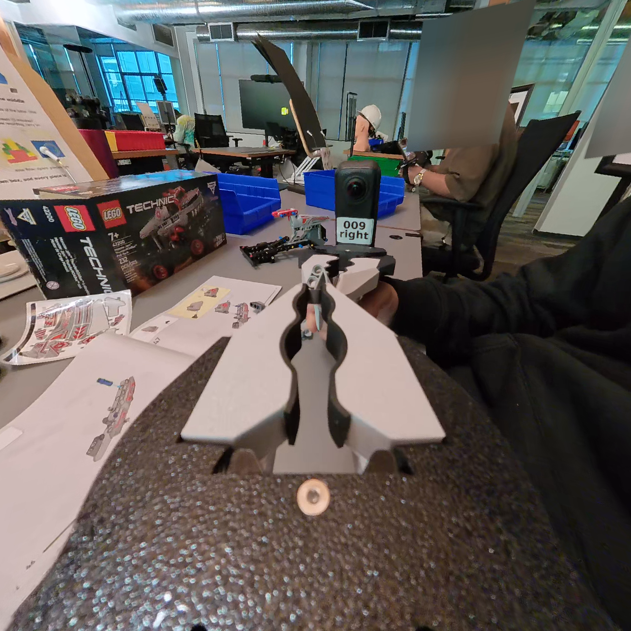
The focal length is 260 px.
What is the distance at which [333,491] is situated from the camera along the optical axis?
51 mm

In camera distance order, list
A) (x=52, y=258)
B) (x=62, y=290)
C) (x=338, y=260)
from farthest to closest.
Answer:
(x=62, y=290), (x=52, y=258), (x=338, y=260)

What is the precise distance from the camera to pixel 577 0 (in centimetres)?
328.3

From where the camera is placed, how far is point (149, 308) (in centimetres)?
37.7

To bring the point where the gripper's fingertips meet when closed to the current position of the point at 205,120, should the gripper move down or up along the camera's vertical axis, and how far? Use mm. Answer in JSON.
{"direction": "up", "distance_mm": 2933}

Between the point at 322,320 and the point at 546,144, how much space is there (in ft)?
4.40

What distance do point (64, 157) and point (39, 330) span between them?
282 millimetres

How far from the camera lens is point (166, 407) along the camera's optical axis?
2.81 inches

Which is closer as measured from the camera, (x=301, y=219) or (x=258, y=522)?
(x=258, y=522)

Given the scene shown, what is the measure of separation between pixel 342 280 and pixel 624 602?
0.767ft

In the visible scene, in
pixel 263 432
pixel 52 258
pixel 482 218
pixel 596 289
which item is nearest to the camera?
pixel 263 432

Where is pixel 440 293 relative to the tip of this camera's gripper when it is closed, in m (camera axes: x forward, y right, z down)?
(0.172, 0.154, -0.013)

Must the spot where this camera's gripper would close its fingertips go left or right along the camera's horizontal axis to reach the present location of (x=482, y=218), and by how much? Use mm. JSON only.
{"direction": "right", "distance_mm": 710}

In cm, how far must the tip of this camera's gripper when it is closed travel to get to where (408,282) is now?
20.8

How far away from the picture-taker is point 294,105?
3.723 ft

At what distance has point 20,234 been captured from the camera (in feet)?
1.01

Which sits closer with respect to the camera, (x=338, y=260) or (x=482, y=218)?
(x=338, y=260)

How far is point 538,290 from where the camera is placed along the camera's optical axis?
0.32m

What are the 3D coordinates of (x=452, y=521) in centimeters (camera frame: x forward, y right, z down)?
(4.7, 2.4, 3.6)

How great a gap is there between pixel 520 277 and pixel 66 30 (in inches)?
334.41

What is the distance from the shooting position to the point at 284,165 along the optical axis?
3.97 metres

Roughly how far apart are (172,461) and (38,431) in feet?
0.86

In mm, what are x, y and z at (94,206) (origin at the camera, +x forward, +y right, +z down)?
(320, -267, -131)

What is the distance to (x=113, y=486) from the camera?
5.5 cm

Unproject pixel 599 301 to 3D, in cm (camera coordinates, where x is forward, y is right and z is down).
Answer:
(25.2, 27.0, -1.4)

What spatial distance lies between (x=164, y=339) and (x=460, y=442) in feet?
1.07

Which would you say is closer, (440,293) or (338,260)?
(338,260)
